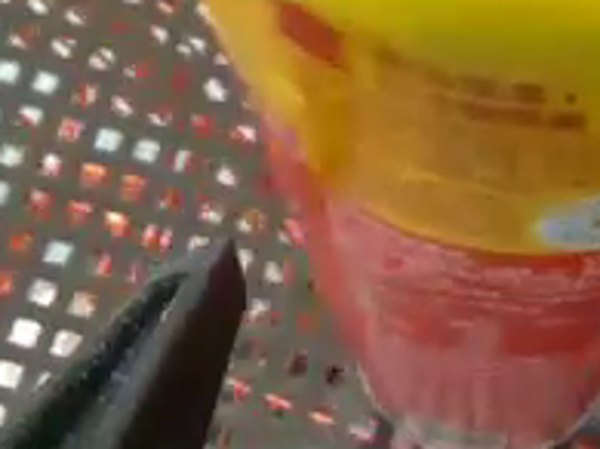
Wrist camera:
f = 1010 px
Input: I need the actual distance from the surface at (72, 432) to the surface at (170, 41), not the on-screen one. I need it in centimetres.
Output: I'd say 23.6 centimetres.
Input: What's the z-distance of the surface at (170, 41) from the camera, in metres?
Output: The camera is 0.324 metres from the surface at (170, 41).
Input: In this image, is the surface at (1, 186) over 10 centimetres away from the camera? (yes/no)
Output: Yes.
